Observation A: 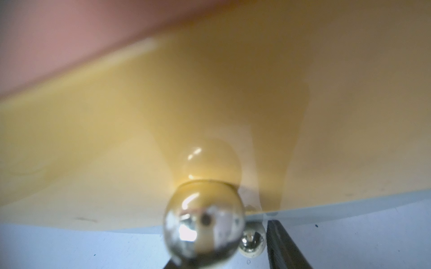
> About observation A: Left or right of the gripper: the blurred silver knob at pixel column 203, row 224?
left
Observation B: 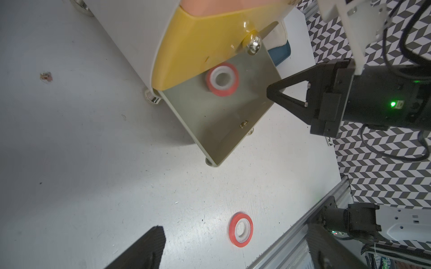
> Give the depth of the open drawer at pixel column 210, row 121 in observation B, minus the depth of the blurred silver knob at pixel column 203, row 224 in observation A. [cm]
20.7
